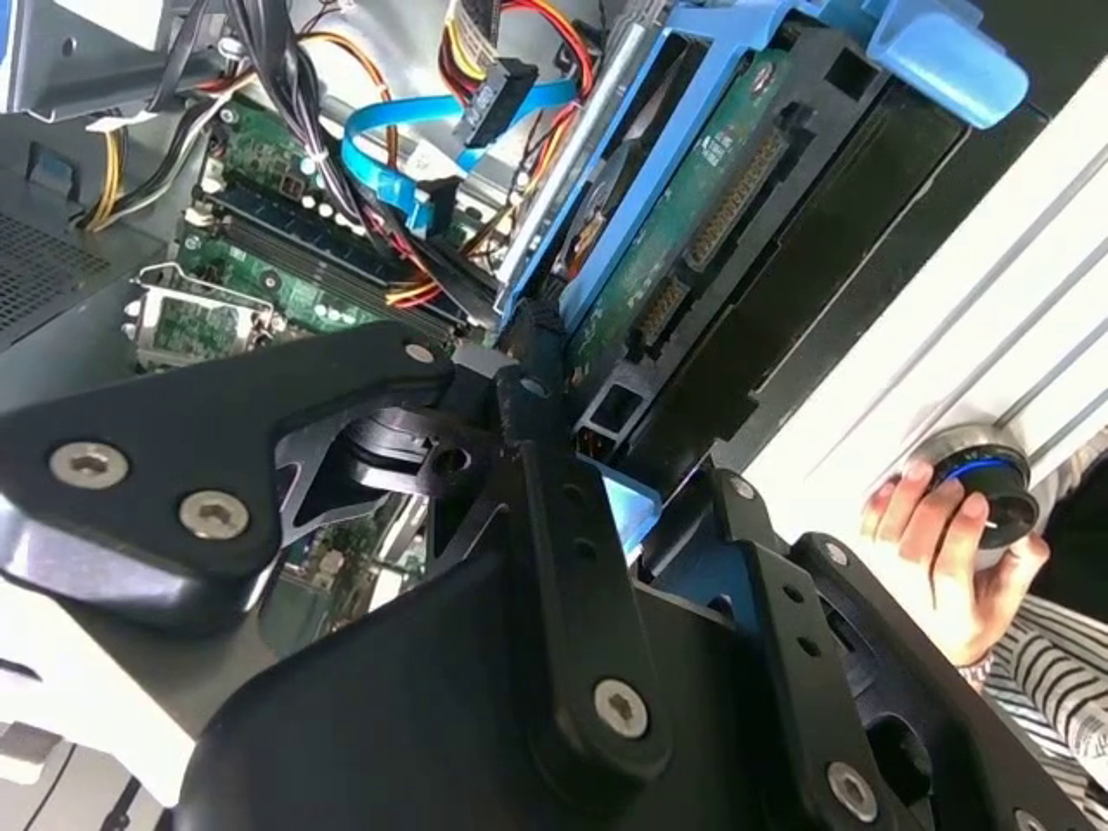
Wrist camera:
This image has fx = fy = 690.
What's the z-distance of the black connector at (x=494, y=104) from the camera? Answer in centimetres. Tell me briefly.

From where the picture was taken, the black connector at (x=494, y=104) is about 17.0 centimetres away.

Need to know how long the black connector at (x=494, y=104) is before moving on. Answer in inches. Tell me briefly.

The real-world length of the black connector at (x=494, y=104) comes to approximately 1.0 inches.

